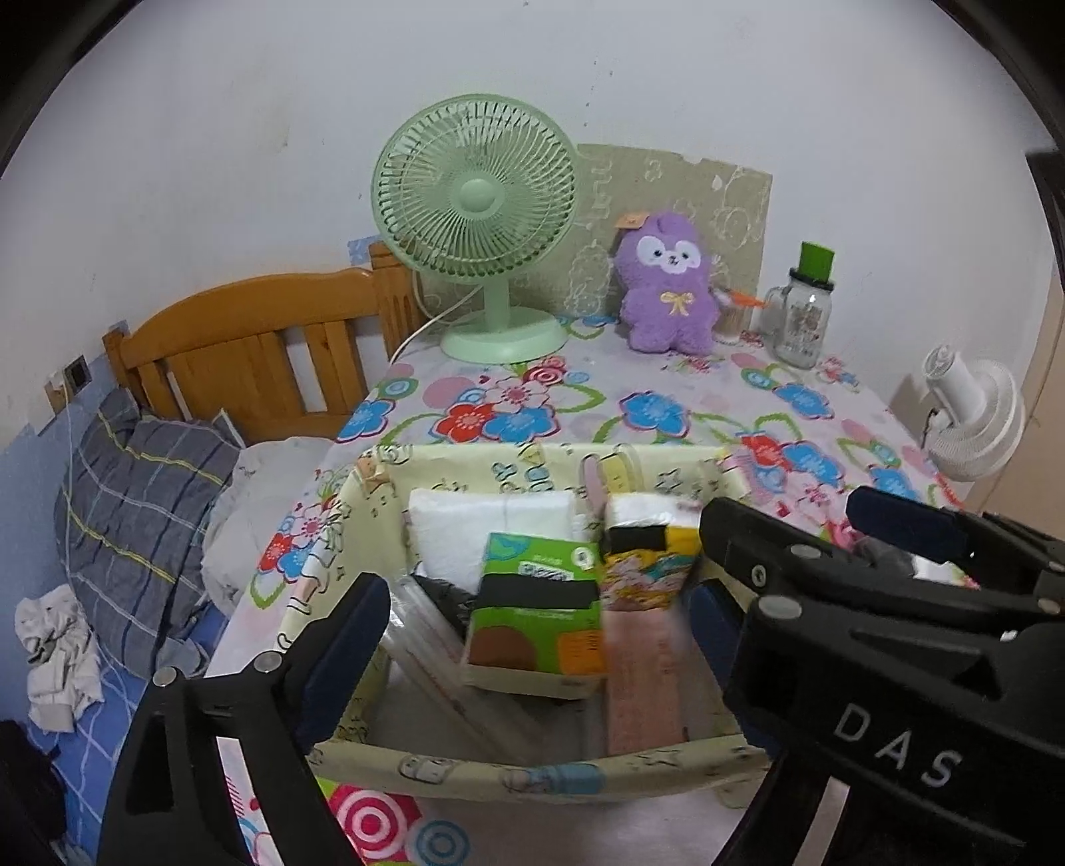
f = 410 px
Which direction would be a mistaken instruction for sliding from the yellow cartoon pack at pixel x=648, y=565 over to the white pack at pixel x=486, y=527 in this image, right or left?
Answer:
Right.
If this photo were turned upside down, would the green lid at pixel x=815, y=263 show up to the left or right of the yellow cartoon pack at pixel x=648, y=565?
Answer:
Left.
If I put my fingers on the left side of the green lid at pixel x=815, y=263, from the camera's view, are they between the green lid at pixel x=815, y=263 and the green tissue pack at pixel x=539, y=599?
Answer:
Yes.
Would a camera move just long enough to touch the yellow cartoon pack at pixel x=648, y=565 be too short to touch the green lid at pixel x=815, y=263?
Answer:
Yes.
